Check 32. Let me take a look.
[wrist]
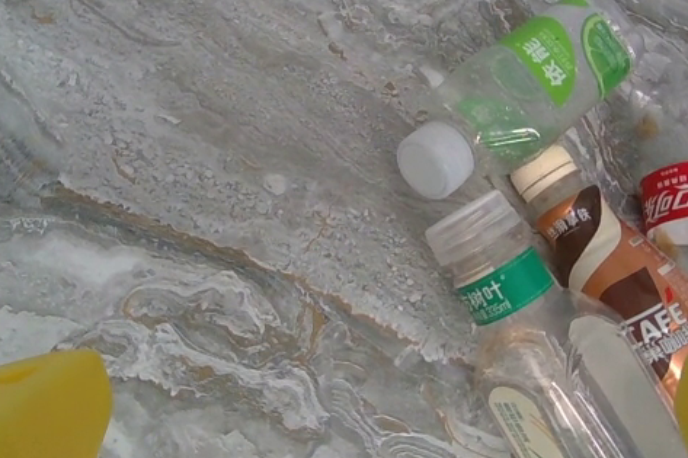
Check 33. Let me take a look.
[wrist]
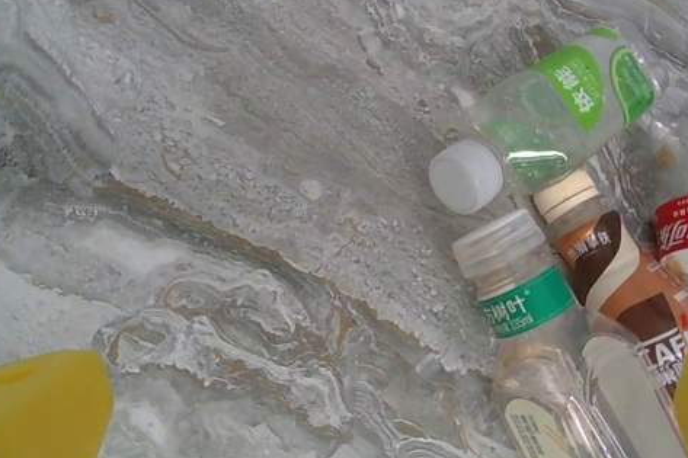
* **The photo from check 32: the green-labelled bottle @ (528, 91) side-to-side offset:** right by 6.2 cm
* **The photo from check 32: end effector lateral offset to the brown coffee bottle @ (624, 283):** right by 10.8 cm
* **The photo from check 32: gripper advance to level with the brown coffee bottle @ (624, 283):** 14.6 cm
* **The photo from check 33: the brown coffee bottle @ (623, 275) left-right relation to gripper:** right
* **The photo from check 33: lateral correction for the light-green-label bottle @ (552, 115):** right
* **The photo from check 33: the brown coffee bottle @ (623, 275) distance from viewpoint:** 27.9 cm
